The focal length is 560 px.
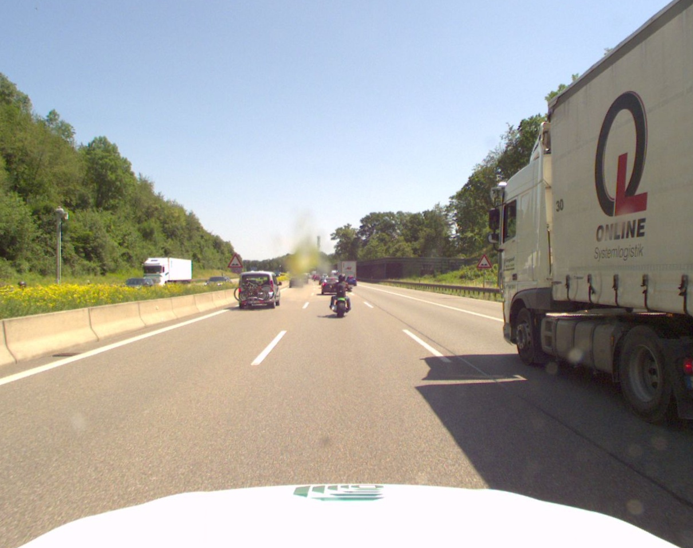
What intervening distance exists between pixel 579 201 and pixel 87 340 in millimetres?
10959

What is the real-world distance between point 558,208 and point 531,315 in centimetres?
205

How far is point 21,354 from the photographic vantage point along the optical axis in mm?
10206

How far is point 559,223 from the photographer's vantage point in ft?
26.2

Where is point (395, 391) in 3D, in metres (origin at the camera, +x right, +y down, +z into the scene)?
(0.65, 1.54, 7.39)

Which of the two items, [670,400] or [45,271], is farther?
[45,271]

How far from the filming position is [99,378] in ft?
28.3

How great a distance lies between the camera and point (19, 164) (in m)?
74.4

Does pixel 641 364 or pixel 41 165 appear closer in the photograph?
pixel 641 364

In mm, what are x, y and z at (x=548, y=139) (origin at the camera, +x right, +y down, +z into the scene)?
(3103, -2049, 8642)

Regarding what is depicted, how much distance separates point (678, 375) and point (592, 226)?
2042 mm

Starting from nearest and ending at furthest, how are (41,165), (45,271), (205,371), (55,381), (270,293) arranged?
(55,381)
(205,371)
(270,293)
(45,271)
(41,165)

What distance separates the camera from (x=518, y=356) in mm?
10538

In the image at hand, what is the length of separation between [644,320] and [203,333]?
11.4 m

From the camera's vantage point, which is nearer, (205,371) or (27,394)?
(27,394)

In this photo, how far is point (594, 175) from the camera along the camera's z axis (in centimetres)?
687

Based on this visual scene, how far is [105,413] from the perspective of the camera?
6.34 m

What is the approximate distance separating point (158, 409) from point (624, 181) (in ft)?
19.3

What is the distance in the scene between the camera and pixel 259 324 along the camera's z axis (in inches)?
721

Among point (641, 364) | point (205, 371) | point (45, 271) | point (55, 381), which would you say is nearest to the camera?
point (641, 364)

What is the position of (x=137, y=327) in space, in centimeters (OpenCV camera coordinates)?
(-616, 155, 1617)

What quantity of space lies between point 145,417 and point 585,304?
5570 mm

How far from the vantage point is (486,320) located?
19.3 metres
